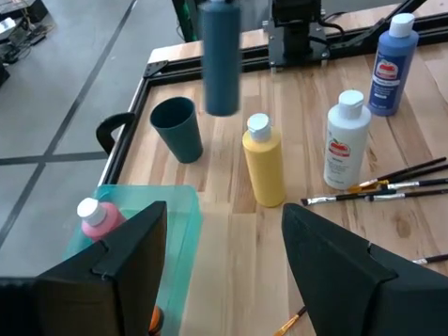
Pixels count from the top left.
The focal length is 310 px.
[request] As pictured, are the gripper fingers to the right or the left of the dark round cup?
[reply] right
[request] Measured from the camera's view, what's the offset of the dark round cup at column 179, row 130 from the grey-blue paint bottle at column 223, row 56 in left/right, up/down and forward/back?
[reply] 0.061 meters left, 0.070 meters down and 0.144 meters forward
